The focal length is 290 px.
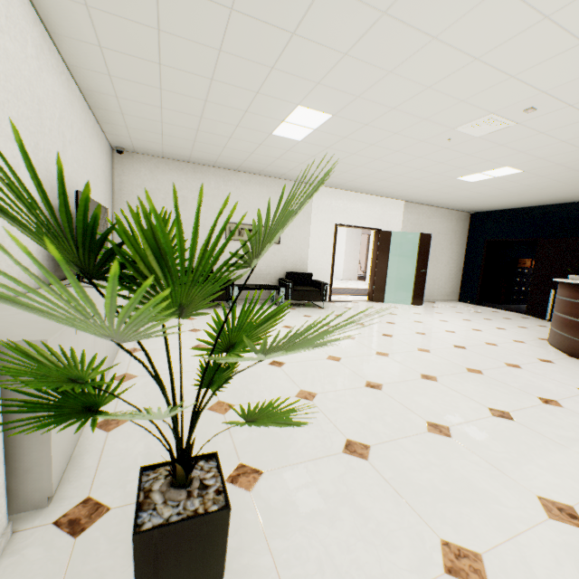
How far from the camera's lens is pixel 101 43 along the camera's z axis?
2.62 meters

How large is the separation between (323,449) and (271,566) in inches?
30.9

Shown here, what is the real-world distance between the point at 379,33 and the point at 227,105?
199cm

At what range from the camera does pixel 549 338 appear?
16.6ft

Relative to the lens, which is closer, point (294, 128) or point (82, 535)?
point (82, 535)

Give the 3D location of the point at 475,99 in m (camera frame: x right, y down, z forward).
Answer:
(1.99, -2.02, 3.09)

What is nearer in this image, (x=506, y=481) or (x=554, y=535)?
(x=554, y=535)

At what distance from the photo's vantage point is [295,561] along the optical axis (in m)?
1.18

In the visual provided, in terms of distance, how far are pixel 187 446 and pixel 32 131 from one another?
2.83 m

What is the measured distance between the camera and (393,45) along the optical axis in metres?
2.39

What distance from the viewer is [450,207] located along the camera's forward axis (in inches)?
355

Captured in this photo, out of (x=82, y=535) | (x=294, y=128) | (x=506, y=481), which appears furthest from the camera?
(x=294, y=128)

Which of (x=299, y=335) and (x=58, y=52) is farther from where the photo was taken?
(x=58, y=52)

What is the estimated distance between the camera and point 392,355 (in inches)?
152

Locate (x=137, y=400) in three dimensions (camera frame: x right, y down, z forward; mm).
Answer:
(-1214, 882, 2305)

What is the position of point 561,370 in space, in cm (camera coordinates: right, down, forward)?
(349, 104, 371)

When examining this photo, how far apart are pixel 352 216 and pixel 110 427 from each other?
7252mm

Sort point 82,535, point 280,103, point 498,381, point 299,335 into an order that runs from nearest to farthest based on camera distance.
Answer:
1. point 299,335
2. point 82,535
3. point 498,381
4. point 280,103

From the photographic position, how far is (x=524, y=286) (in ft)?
33.7

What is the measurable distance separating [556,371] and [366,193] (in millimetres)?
5690

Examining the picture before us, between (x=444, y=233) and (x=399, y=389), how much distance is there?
809 centimetres

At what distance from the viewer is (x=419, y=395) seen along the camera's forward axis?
273cm

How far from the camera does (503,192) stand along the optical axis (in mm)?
6754
